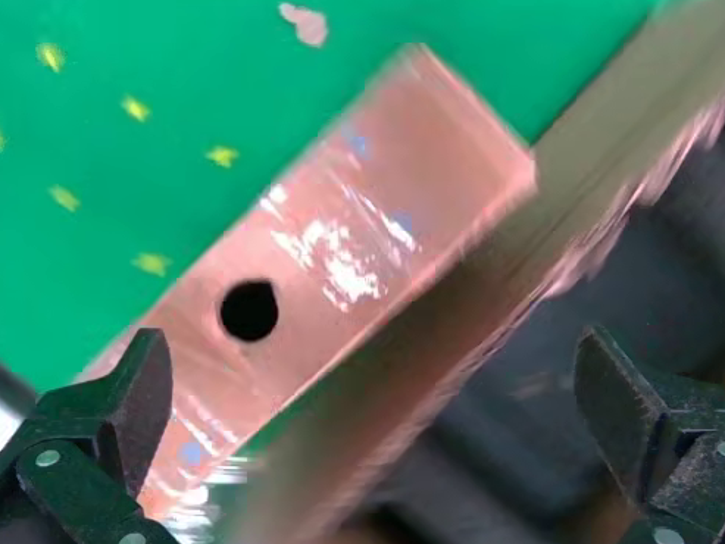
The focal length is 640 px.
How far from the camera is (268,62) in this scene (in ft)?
1.341

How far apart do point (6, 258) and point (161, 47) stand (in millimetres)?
179

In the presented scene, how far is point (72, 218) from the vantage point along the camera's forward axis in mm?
428

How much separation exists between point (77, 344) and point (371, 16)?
0.974ft

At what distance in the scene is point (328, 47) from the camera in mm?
407

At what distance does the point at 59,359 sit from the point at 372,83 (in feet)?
0.947

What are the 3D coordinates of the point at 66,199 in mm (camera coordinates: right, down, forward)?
(-199, -49, 426)

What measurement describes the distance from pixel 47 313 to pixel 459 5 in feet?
1.122

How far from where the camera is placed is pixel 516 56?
40.8cm

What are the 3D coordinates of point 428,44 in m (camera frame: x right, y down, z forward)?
(0.040, -0.140, 0.406)

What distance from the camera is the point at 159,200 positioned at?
1.399 ft

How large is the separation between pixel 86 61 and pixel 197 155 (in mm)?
91

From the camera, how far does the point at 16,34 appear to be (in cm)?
40.4

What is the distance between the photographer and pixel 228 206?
0.427 m

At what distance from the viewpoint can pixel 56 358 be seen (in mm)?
445

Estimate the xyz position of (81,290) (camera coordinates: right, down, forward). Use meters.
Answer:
(-0.196, 0.013, 0.437)

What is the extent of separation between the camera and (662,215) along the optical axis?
42.1cm

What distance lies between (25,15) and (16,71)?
0.035 metres
